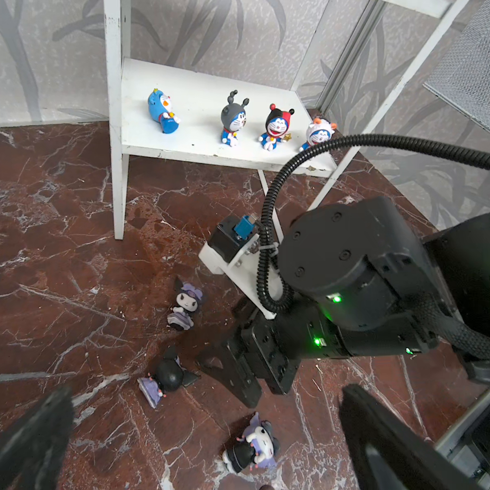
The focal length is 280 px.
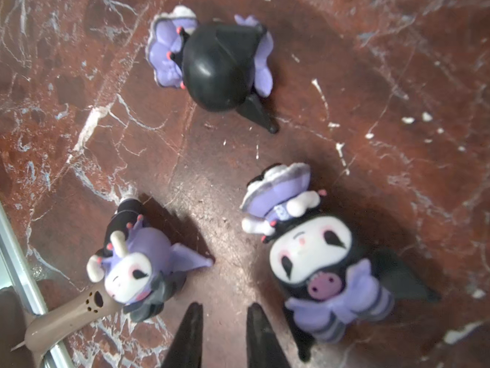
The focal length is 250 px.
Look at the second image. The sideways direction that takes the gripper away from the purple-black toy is left.
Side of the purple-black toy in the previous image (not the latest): left.
